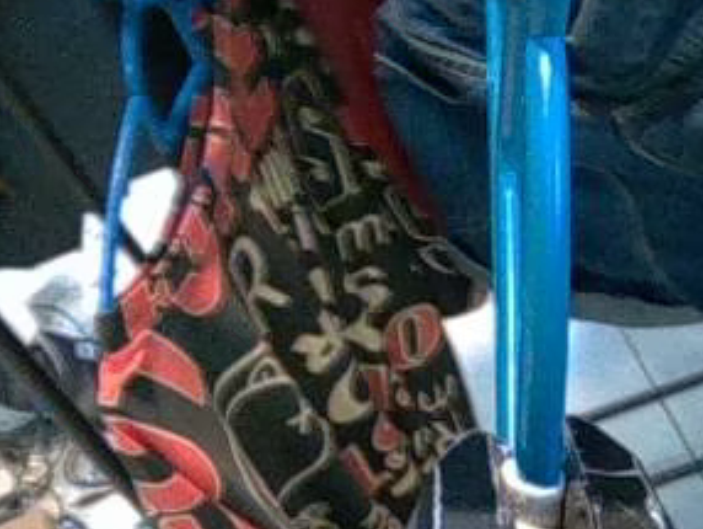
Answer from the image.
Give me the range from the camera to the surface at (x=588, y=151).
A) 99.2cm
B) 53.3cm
B
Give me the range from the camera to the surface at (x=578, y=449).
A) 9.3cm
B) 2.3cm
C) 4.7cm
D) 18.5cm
A
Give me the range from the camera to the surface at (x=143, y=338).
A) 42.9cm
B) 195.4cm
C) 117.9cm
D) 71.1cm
A
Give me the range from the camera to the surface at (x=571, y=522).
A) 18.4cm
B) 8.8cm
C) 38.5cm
B
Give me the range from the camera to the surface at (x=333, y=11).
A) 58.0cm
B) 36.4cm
A
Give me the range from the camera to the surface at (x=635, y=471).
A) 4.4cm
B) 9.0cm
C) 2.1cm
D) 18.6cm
B
